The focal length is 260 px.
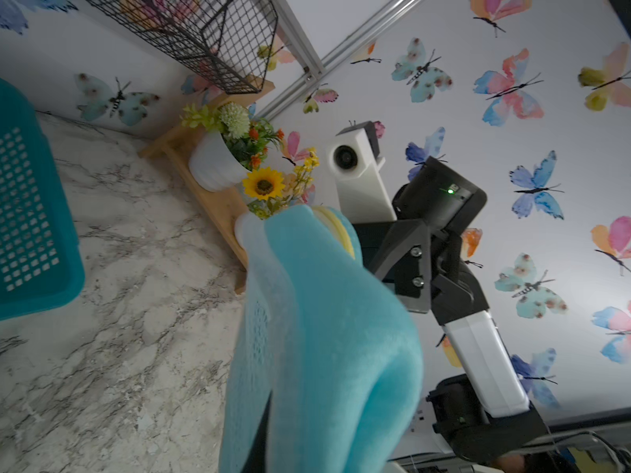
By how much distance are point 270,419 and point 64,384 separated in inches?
15.88

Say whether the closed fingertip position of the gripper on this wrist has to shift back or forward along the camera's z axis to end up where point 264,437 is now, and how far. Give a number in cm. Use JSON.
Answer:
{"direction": "back", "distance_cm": 3.3}

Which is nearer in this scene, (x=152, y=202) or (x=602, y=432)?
(x=152, y=202)

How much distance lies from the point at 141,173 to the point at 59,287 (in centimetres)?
33.9

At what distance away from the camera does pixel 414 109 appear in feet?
2.296

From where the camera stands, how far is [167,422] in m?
0.389

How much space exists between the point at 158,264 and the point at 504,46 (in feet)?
2.829

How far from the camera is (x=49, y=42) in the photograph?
0.348m

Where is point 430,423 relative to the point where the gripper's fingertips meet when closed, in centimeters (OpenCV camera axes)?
(18.6, 22.3, 33.2)

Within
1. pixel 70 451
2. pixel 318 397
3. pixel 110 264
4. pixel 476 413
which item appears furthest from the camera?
pixel 110 264

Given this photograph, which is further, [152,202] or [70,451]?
[152,202]

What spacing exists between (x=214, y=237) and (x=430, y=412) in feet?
1.850

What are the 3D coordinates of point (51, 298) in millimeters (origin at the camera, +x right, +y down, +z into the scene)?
(-266, 59, 246)

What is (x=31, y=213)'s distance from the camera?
285mm

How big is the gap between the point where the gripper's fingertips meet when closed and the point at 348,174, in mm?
156

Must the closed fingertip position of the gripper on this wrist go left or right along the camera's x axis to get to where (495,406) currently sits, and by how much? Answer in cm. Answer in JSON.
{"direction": "right", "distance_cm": 23.5}

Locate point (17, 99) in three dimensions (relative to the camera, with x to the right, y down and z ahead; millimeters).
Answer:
(-350, -151, 288)

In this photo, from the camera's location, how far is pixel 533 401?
2.254ft

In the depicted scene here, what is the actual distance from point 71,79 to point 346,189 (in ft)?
1.632

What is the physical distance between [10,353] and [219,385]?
314mm

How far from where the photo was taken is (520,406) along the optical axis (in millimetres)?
348

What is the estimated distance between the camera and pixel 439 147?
69.2cm

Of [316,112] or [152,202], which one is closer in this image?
[152,202]

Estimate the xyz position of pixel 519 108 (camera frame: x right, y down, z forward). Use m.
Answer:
(0.453, -0.269, 0.636)

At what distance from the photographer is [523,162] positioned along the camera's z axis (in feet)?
2.113

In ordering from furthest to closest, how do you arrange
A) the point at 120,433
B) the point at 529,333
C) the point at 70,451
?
1. the point at 529,333
2. the point at 120,433
3. the point at 70,451

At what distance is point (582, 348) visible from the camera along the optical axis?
649 millimetres
